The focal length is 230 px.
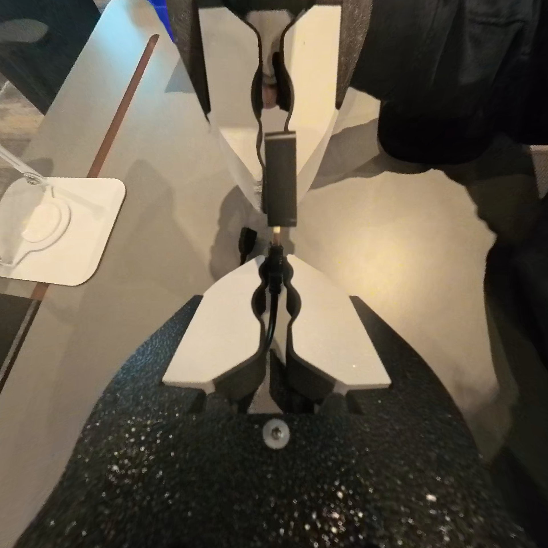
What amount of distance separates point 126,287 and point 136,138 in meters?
0.25

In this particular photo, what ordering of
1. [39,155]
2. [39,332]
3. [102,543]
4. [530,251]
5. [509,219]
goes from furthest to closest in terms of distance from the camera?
[39,155] > [39,332] > [509,219] > [530,251] > [102,543]

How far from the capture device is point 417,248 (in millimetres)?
251

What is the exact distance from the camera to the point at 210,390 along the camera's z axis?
0.06 meters

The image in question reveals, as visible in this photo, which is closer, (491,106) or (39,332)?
(491,106)

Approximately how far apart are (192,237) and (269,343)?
0.639 ft

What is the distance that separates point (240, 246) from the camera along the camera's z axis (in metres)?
0.28

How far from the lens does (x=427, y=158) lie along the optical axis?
0.898 feet

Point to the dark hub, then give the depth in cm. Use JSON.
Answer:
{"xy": [280, 177], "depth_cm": 8.1}

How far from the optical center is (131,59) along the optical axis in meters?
0.44

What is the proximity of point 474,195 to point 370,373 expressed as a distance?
0.984ft

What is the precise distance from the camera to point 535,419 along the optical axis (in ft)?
0.63

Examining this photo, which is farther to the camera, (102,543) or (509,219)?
(509,219)

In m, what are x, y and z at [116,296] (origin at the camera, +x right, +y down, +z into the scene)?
(-0.199, 0.028, 0.290)

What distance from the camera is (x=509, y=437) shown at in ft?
0.63

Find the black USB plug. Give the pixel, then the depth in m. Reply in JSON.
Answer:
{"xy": [274, 267], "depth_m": 0.126}

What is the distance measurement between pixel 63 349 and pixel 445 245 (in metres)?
0.46

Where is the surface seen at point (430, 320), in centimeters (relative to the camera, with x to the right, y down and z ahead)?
(15.5, 4.7, 22.8)

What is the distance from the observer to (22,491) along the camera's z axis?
0.24 meters
